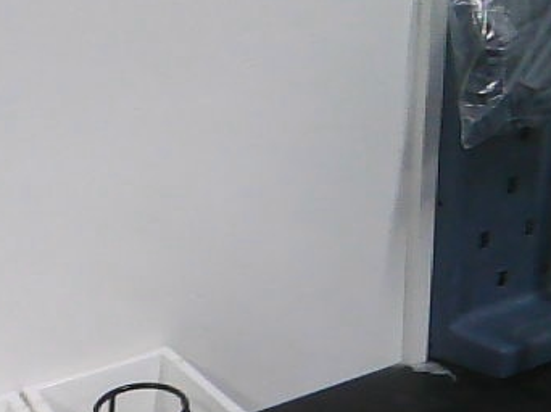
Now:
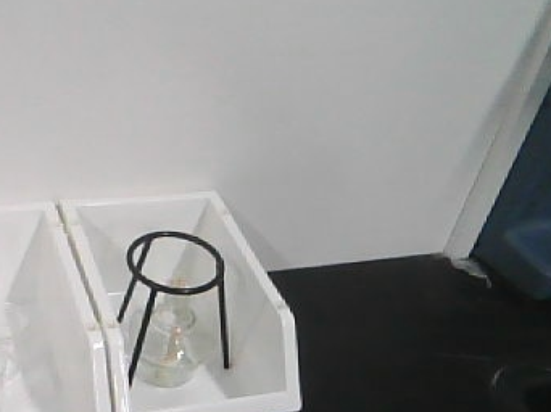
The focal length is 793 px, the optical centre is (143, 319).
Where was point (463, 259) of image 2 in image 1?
[422, 363]
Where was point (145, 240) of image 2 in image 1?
[109, 397]
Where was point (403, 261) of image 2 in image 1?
[367, 378]
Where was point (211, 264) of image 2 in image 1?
[176, 403]
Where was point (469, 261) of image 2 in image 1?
[429, 363]
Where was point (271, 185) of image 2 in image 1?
[218, 331]
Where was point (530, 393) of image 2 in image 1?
out of view
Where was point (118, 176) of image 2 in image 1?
[71, 352]
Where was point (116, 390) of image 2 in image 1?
out of view
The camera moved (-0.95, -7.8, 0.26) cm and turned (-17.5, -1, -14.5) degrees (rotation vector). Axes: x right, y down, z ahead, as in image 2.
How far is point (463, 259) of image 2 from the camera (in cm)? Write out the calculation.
Match in image 1: (422, 363)
Lens distortion: small
Without the rotation = (422, 363) rotated by (17.5, 1, 14.5) degrees = (453, 192)
Parallax in y = 192 - 259 = -67 px
Pixels from centre = 192 - 319 = -127 px
Depth = (focal length * move down - pixels from centre * move ahead) / parallax = (793 * (-7.8) - (-127) * 0.26) / (-67) = (-6185.4 - (-33.02)) / (-67) = -6152.38 / (-67) = 91.8 cm
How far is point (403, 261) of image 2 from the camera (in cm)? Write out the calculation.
Match in image 1: (367, 378)
Lens distortion: small
Without the rotation = (367, 378) rotated by (17.5, 1, 14.5) degrees = (394, 193)
Parallax in y = 193 - 261 = -68 px
Pixels from centre = 193 - 319 = -126 px
Depth = (focal length * move down - pixels from centre * move ahead) / parallax = (793 * (-7.8) - (-126) * 0.26) / (-68) = (-6185.4 - (-32.76)) / (-68) = -6152.64 / (-68) = 90.5 cm
